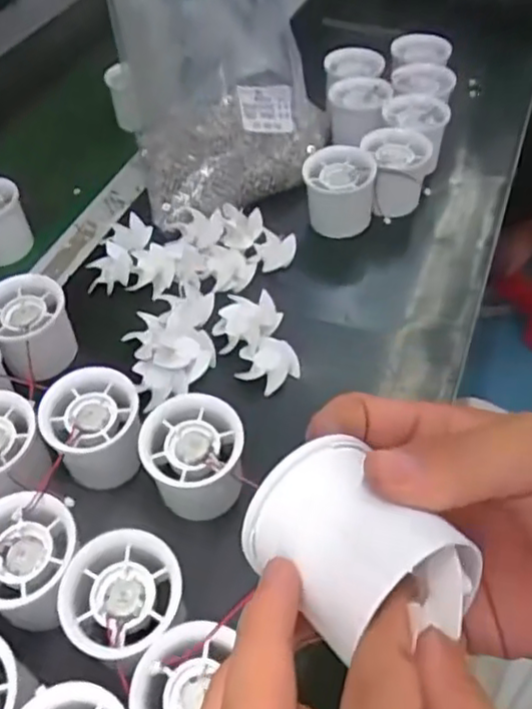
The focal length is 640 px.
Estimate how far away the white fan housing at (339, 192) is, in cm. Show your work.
Edge pixels: (339, 145), (339, 239)
Real size ≈ 7.7 cm
Apparent size = 239 - 145 = 94 px
Depth = focal length · real size / apparent size = 640 · 7.7 / 94 = 52.4 cm
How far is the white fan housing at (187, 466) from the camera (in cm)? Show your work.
Edge pixels: (190, 393), (190, 521)
Real size ≈ 7.3 cm
Apparent size = 521 - 393 = 128 px
Depth = focal length · real size / apparent size = 640 · 7.3 / 128 = 36.5 cm
